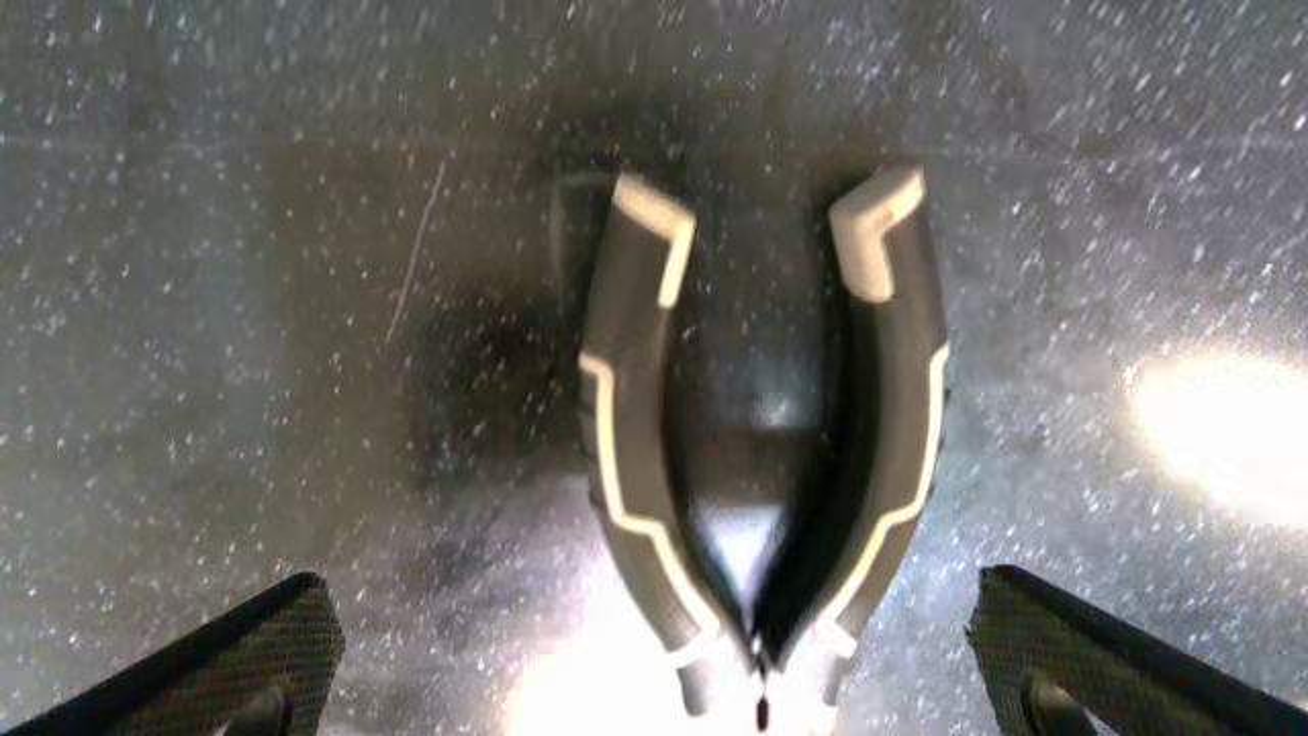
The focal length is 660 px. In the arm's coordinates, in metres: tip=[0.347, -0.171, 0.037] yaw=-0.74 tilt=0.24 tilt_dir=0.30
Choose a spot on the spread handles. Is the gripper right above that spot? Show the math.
Spread handles: pixel (640, 442)
Going straight down, the gripper lands at: (638, 578)
Error right in the image ≈ 0.000 m
Error up in the image ≈ 0.023 m
Image right, in the arm's axes = (cos(yaw), sin(yaw)) = (cos(-0.74), sin(-0.74)) = (0.738, -0.674)
Image up, in the arm's axes = (-sin(yaw), cos(yaw)) = (0.674, 0.738)
Move = error right × image right + error up × image up = 0.000 × (0.738, -0.674) + 0.023 × (0.674, 0.738) = (0.016, 0.017) m
Target = tip + move = (0.347, -0.171) + (0.016, 0.017) = (0.363, -0.154) m
Length of the move = √(0.016² + 0.017²) = 0.023 m
Lined up (within 0.02 m)? 0.023 ≥ 0.02, so no
